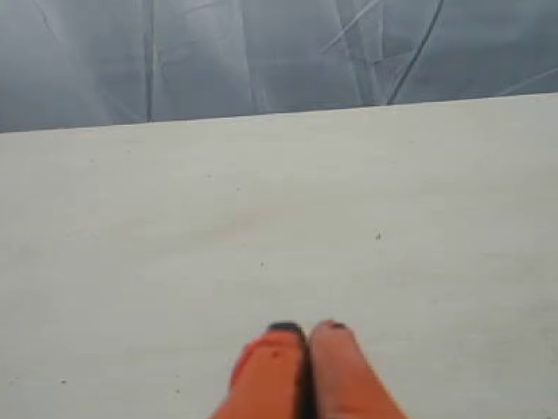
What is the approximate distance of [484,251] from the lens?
476 millimetres

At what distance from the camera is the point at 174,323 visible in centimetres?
43.9

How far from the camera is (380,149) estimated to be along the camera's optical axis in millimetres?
618

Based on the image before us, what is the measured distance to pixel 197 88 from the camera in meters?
0.826

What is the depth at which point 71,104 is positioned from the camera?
81.6cm

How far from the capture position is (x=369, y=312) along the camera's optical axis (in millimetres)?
431

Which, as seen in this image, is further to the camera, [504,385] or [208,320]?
[208,320]

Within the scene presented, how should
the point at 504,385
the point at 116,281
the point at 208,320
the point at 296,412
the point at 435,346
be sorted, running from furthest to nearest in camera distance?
the point at 116,281
the point at 208,320
the point at 435,346
the point at 504,385
the point at 296,412

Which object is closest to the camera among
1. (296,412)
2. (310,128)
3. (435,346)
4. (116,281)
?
(296,412)

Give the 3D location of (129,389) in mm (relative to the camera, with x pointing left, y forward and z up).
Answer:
(81, 395, -98)

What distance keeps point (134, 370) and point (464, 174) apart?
30.7cm

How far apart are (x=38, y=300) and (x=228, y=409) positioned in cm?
41.2

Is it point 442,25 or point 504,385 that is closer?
point 504,385

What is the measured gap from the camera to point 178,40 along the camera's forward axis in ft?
2.609

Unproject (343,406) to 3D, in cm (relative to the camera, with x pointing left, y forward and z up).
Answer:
(-0.8, 8.9, -2.5)

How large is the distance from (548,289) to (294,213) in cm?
19.1

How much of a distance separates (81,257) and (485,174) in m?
0.319

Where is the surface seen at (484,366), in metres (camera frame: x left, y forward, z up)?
(-0.112, 0.386, -0.086)

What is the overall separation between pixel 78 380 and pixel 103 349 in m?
0.026

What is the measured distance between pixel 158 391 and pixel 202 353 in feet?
0.111

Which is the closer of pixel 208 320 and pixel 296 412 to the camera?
pixel 296 412

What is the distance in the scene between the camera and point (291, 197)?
558 millimetres

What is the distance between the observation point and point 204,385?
0.392m
